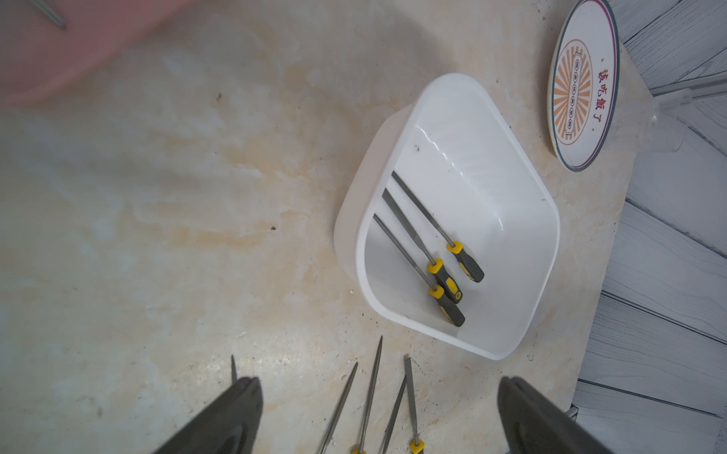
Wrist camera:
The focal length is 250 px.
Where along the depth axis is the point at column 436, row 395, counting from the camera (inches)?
It's roughly 12.4 in from the lens.
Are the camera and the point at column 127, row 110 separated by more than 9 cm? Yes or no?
Yes
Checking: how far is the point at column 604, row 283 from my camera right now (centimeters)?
Maybe 60.1 cm.
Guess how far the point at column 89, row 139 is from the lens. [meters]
Estimated at 0.126 m.
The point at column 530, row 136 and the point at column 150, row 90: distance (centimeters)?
It's about 37.5 cm.
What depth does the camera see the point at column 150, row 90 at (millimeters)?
Approximately 134 mm.
